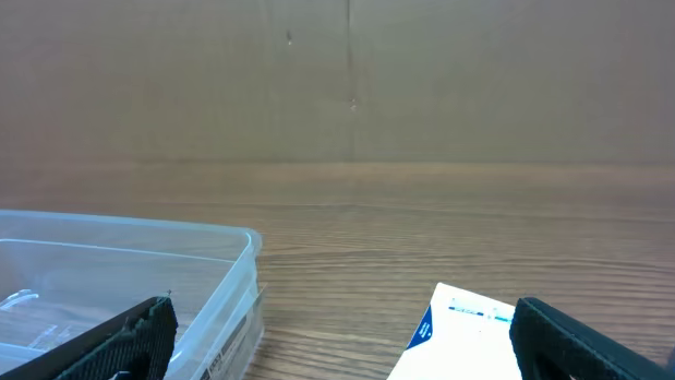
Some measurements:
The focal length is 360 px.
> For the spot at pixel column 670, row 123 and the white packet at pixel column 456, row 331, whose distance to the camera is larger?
the spot at pixel column 670, row 123
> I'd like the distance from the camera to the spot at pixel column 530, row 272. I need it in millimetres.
361 millimetres
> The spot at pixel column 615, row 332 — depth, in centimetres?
29.2 centimetres
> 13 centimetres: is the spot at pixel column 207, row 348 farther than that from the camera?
yes
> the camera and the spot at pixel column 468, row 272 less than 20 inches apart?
yes
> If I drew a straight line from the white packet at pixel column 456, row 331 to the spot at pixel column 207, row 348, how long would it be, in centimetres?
17.4 centimetres
